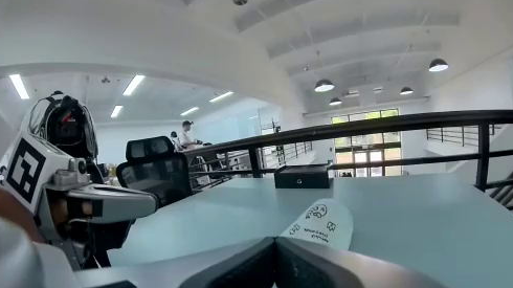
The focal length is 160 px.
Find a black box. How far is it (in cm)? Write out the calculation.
Position in the image: (308, 176)
Edge pixels: (274, 176), (328, 176)
Size in the image = 328 - 274 = 54 px
True size: about 23.9 cm
Distance = focal length * true size / size in the image = 160 * 23.9 / 54 = 70.8 cm
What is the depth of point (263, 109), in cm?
566.0
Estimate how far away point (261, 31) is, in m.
3.430
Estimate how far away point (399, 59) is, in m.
3.977
